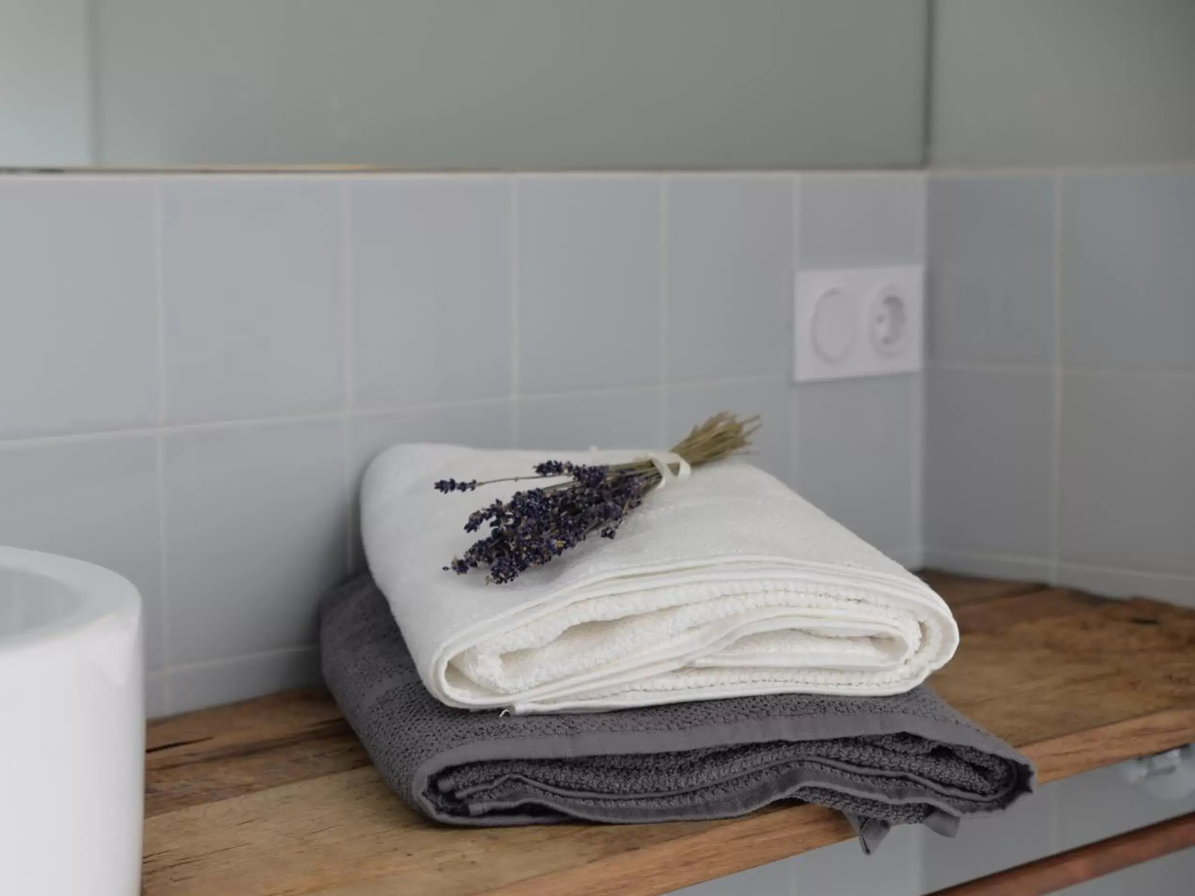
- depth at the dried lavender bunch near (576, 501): 1.28 m
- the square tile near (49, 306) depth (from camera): 1.36 m
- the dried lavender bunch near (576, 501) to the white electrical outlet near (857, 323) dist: 0.48 m
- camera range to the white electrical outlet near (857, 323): 1.69 m
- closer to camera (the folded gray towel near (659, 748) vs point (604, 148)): the folded gray towel near (659, 748)
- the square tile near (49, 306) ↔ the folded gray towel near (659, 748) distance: 0.45 m
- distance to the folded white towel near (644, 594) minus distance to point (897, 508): -0.53 m
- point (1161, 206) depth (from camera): 1.59 m
